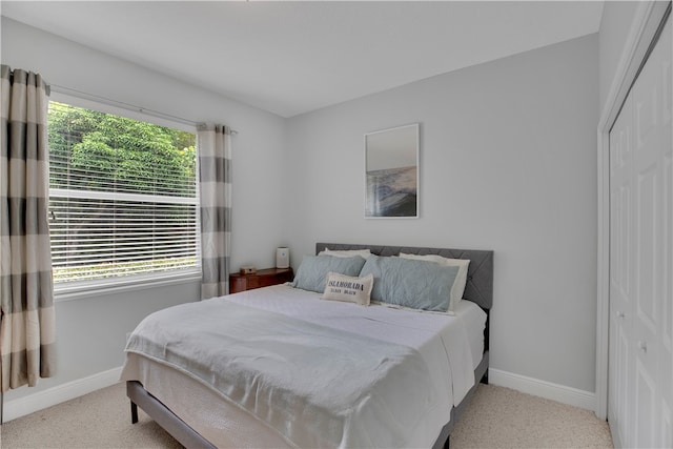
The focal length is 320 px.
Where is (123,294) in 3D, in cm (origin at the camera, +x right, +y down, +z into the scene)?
(-177, 59, 267)

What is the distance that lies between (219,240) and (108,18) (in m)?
1.89

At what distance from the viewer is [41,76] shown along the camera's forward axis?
225 cm

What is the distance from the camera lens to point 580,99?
2.27 meters

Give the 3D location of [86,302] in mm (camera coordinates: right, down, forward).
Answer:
(-1919, 598, 2469)

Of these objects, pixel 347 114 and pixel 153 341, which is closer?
pixel 153 341

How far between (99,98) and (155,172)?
70 cm

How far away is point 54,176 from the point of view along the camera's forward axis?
236cm

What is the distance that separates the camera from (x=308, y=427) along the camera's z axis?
1158 millimetres

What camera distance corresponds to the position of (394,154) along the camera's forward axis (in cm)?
313

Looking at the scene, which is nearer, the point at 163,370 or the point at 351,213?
the point at 163,370

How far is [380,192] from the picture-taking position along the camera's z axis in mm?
3246

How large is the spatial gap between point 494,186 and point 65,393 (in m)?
3.61

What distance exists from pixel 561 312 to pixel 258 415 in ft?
7.30

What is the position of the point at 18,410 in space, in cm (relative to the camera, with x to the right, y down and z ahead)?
(-211, 124, 213)

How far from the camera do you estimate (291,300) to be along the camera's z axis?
265 cm

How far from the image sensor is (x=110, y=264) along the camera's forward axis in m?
2.65

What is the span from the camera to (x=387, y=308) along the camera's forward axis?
2.41 m

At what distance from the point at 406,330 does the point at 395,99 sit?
7.36 ft

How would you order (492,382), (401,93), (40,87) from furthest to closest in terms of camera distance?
(401,93) > (492,382) > (40,87)

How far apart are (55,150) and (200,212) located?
46.0 inches

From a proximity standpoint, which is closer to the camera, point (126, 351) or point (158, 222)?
point (126, 351)

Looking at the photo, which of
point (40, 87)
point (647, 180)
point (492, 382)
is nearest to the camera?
point (647, 180)
